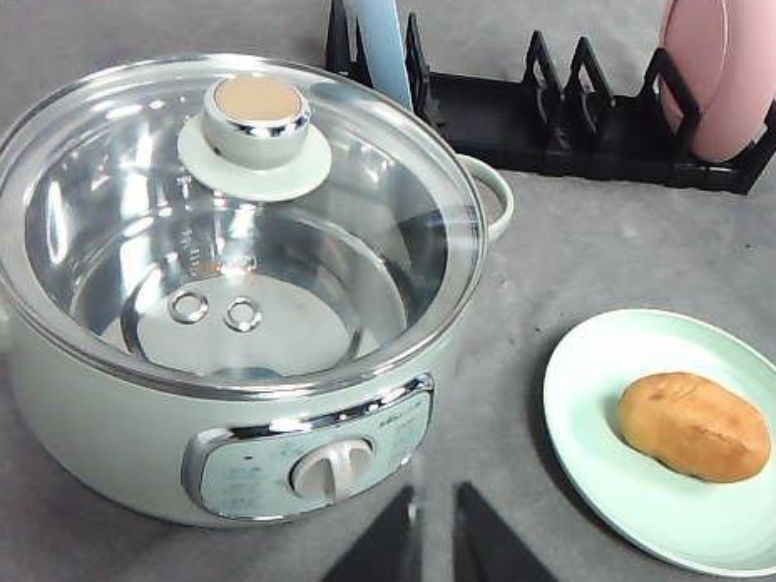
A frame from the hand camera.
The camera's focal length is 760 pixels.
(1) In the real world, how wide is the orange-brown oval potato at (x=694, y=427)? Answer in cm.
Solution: 6.5
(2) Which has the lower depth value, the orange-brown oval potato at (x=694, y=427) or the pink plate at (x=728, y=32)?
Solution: orange-brown oval potato
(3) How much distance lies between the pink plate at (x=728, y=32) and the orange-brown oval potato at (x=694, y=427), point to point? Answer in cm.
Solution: 33.6
